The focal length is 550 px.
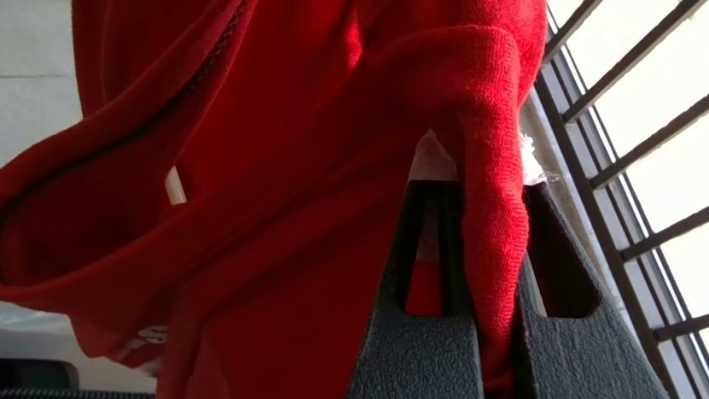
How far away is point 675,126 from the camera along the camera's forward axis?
0.749 meters

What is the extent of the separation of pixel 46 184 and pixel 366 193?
0.282 ft

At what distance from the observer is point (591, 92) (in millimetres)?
880

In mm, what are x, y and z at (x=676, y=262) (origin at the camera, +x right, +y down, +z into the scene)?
(516, 103, 841)

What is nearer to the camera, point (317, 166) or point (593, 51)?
point (317, 166)

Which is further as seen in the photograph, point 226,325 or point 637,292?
point 637,292

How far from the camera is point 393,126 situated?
0.124m

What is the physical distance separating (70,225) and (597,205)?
34.16 inches

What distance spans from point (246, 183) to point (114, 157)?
1.59 inches

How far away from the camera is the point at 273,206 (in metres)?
0.137

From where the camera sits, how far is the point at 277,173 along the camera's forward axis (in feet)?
0.434

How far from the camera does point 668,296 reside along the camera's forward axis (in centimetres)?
84.8

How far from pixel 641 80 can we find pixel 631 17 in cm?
10.4

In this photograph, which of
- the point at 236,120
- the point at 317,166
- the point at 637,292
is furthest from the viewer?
the point at 637,292

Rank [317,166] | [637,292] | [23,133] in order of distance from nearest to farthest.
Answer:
[317,166]
[637,292]
[23,133]

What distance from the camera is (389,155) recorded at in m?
0.129

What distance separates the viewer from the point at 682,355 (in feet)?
2.646

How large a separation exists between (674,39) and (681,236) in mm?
304

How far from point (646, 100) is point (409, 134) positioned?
2.835 feet

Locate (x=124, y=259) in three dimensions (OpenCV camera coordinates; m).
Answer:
(-0.055, 0.014, 0.145)

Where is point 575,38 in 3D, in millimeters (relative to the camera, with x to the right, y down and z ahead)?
(405, -296, 963)

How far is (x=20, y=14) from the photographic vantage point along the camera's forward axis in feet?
3.838

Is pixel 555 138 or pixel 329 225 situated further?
pixel 555 138
